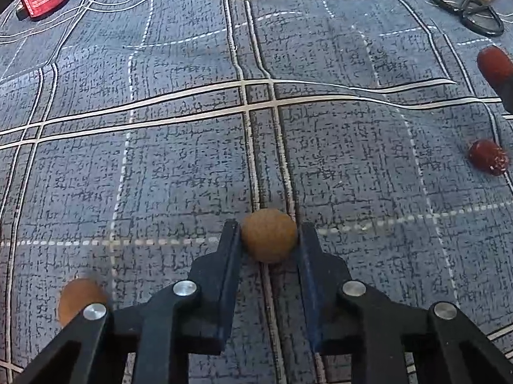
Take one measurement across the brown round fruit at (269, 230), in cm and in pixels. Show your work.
Real span ~ 2.3 cm
Edges: (269, 208), (269, 264)
Apparent span = 264 - 208 = 56 px
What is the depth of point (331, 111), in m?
0.164
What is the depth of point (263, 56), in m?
0.191
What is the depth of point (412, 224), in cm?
13.1
